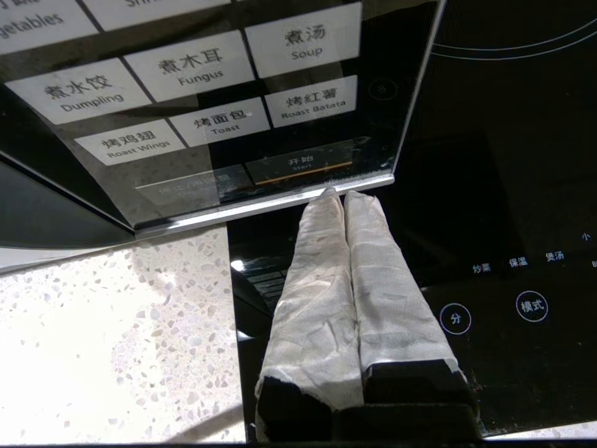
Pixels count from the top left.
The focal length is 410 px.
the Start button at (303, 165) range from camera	5 inches.
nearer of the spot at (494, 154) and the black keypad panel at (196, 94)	The black keypad panel at (196, 94).
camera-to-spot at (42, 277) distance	8 inches.
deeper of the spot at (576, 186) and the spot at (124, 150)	The spot at (576, 186).
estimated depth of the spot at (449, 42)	8 inches.
